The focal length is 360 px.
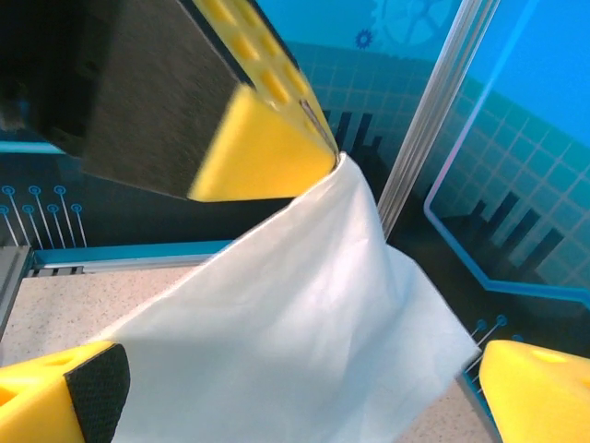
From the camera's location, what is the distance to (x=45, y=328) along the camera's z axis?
0.552 meters

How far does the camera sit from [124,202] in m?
0.659

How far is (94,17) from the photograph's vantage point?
82 millimetres

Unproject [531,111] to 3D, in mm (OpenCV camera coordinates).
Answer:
(343, -166, 522)

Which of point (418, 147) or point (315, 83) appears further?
point (418, 147)

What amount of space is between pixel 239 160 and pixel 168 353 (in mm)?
61

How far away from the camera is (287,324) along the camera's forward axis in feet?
0.392

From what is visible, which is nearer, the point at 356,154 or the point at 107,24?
the point at 107,24

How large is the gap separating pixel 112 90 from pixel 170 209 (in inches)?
25.28

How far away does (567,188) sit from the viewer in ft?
1.573

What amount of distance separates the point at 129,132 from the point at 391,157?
72.4 cm

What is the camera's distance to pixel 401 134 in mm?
728

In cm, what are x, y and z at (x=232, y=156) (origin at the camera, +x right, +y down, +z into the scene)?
(-1.5, -1.7, 8.8)

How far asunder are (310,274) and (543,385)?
66 millimetres

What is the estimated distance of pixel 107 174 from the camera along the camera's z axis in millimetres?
98

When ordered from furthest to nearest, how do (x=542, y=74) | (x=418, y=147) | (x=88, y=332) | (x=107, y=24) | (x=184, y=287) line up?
1. (x=418, y=147)
2. (x=88, y=332)
3. (x=542, y=74)
4. (x=184, y=287)
5. (x=107, y=24)

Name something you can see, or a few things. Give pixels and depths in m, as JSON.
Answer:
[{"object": "hanging napkin", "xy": [295, 333], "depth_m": 0.121}]

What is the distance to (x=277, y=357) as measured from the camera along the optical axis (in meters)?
0.122
